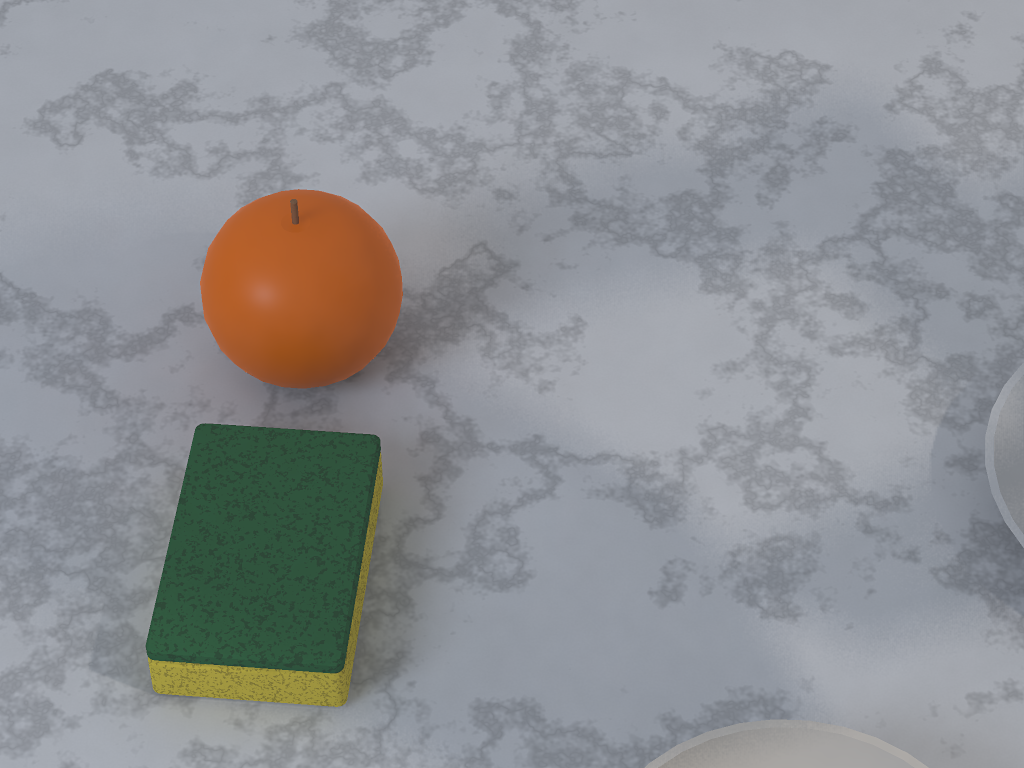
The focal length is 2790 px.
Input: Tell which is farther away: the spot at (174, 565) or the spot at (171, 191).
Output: The spot at (171, 191).
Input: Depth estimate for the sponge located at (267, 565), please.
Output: About 92.9 cm.
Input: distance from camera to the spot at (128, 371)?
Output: About 102.3 cm.
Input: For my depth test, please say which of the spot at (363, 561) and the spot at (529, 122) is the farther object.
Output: The spot at (529, 122).
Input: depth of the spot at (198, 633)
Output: About 91.0 cm.
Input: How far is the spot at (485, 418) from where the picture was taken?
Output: About 100.6 cm.
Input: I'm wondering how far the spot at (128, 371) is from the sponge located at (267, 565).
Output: About 12.9 cm.
